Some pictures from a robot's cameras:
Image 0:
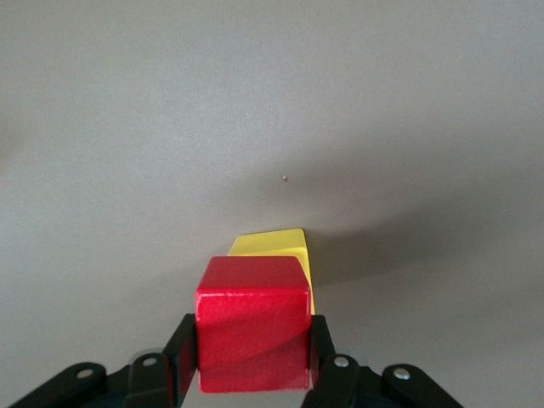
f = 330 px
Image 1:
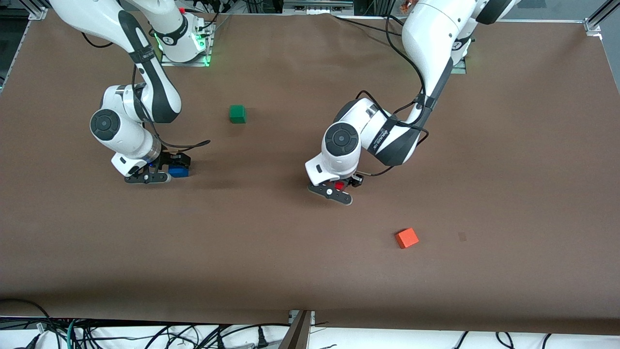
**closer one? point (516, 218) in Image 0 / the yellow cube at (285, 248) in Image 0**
The yellow cube at (285, 248) in Image 0.

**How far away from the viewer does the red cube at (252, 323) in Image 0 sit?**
0.145 metres.

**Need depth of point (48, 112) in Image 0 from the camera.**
0.238 metres.

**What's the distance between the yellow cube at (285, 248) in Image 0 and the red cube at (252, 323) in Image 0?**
0.072 metres.

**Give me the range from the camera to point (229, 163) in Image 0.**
0.241 metres.

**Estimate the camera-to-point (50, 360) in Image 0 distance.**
0.276 metres.

